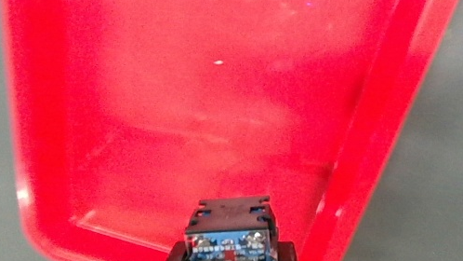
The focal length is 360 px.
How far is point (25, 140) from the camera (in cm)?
28.3
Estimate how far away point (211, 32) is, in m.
0.247
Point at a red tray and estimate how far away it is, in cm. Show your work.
Pixel: (197, 55)
Endpoints: (10, 96), (413, 96)
Size in pixels = 413 - 10 = 403 px
Real size ~ 28.2 cm
Distance = focal length * real size / size in pixels = 360 * 28.2 / 403 = 25.2 cm
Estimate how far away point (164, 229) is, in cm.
33.0
